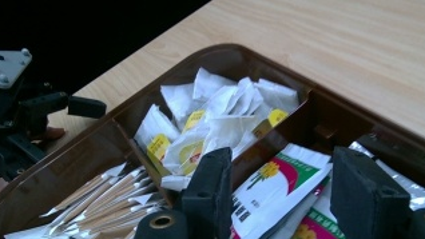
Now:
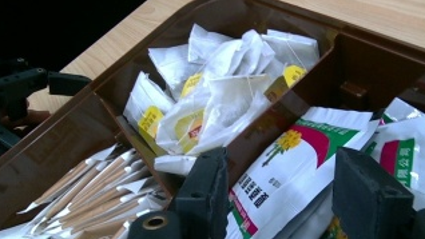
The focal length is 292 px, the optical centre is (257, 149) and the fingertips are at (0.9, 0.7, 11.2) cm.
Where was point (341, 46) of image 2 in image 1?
[314, 98]
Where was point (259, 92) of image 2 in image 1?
[248, 130]
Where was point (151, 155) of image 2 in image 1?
[157, 175]
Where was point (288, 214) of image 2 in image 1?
[263, 227]
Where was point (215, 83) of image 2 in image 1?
[214, 120]
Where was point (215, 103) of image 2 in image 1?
[213, 136]
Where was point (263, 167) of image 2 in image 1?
[247, 190]
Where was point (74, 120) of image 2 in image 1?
[91, 140]
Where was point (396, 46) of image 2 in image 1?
[351, 105]
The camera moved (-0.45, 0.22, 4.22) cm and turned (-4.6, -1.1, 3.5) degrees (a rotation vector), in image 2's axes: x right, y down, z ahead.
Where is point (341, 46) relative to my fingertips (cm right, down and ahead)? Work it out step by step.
Match in image 1: (314, 98)
Lens distortion: small
Corrected for the turn = (314, 98) rotated by (4.6, 1.1, -3.5) degrees = (317, 70)
Disparity in x = 317 − 341 = -24 px
Pixels from centre = 317 − 257 = 60 px
Depth = (focal length × move right − pixels from centre × move ahead) ÷ disparity = (292 × (-0.45) − 60 × 4.22) ÷ (-24) = (-131.4 − 253.2) ÷ (-24) = -384.6 ÷ (-24) = 16.0 cm
Right of the camera = (x − centre x) × depth ÷ focal length = (341 − 257) × 16.0 ÷ 292 = 4.6 cm
Down from the camera = (y − centre y) × depth ÷ focal length = (46 − 149) × 16.0 ÷ 292 = -5.6 cm
From the fingertips = (right, down, depth) − fingertips = (4.6, -5.6, 16.0) − (0.9, 0.7, 11.2) = (3.7, -6.3, 4.8) cm
Between the fingers? no
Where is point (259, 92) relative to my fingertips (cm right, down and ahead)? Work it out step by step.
Match in image 1: (248, 130)
Lens distortion: small
Corrected for the turn = (248, 130) rotated by (4.6, 1.1, -3.5) degrees = (252, 107)
Disparity in y = 107 − 92 = 15 px
Pixels from centre = 107 − 149 = -42 px
Depth = (focal length × move down − pixels from centre × move ahead) ÷ disparity = (292 × 0.22 − (-42) × 4.22) ÷ 15 = (64.24 − (-177.24)) ÷ 15 = 241.48 ÷ 15 = 16.1 cm
Right of the camera = (x − centre x) × depth ÷ focal length = (259 − 257) × 16.1 ÷ 292 = 0.1 cm
Down from the camera = (y − centre y) × depth ÷ focal length = (92 − 149) × 16.1 ÷ 292 = -3.1 cm
From the fingertips = (right, down, depth) − fingertips = (0.1, -3.1, 16.1) − (0.9, 0.7, 11.2) = (-0.8, -3.8, 4.9) cm
Between the fingers? no
